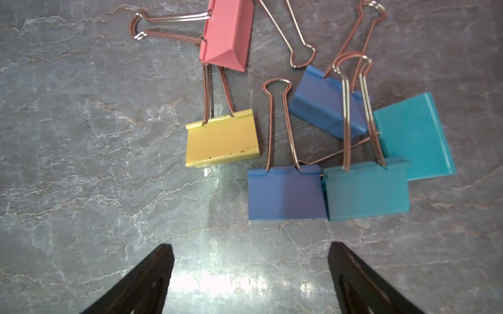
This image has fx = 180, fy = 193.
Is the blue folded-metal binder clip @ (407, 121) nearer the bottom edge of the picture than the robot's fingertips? No.
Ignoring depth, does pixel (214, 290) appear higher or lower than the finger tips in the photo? In the photo, pixel (214, 290) appears lower than the finger tips.
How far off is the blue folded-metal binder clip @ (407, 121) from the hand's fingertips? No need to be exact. Around 13 centimeters to the blue folded-metal binder clip @ (407, 121).
